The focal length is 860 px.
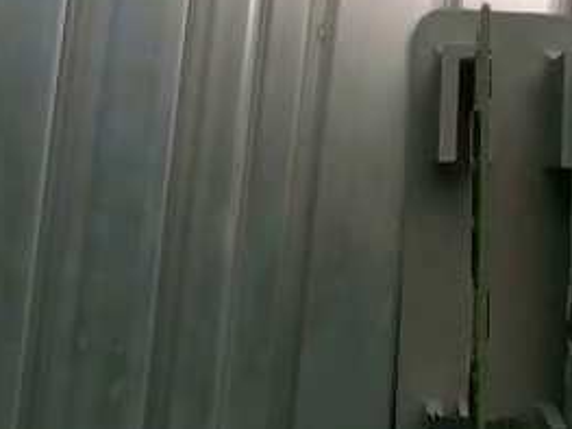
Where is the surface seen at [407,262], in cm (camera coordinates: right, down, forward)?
(3.9, 1.5, 27.4)

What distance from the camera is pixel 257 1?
28.4 centimetres

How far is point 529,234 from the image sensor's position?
264 mm

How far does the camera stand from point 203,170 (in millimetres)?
287

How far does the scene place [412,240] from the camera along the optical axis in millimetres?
273

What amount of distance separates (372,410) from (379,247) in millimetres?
51

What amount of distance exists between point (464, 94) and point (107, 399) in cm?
14.9

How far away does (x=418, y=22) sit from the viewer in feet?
0.885

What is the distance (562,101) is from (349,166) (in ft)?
0.239

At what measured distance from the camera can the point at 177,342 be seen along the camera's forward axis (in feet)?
0.952

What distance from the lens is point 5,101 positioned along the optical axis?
29.5 cm

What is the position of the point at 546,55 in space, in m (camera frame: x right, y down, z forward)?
(0.083, -0.050, 0.262)

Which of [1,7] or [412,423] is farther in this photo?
[1,7]

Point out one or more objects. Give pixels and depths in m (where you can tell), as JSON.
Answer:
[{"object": "ribbed metal table", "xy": [133, 240], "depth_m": 0.291}, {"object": "ram", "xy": [486, 221]}]

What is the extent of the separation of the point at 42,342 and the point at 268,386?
74 mm

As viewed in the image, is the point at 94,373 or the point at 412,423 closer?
the point at 412,423

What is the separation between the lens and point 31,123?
11.57 inches
